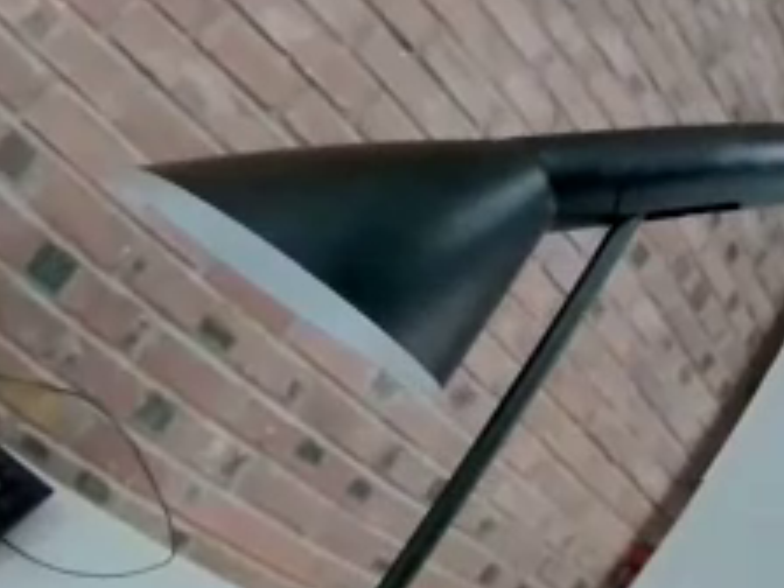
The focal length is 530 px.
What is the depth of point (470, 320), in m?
0.19
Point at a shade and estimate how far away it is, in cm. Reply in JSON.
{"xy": [393, 246], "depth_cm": 16.6}
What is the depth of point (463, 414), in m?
0.68
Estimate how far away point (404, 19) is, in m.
0.54
